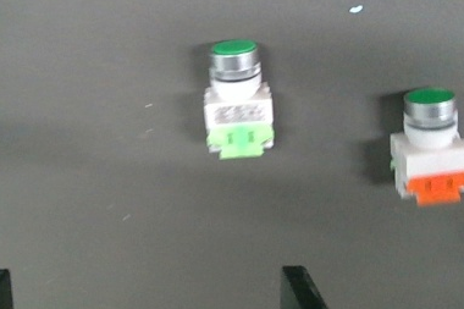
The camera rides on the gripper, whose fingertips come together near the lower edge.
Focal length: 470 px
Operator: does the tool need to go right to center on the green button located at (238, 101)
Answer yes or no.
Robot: Yes
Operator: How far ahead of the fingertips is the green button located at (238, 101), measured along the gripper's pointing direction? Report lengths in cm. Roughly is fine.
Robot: ~10 centimetres
